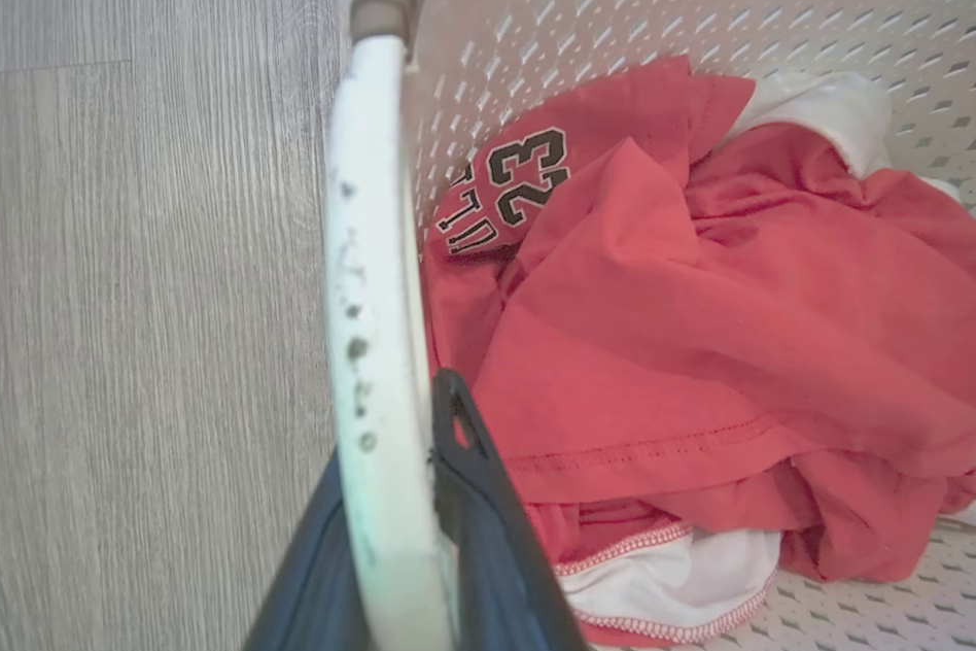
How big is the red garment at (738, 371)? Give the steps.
Actual size: about 22.6 cm
Edges: (443, 203), (966, 501)
Apparent size = sqrt((966 - 443)^2 + (501 - 203)^2) = 602 px
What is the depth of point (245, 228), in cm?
28.7
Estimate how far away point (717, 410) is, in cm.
15.6
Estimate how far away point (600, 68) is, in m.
0.180
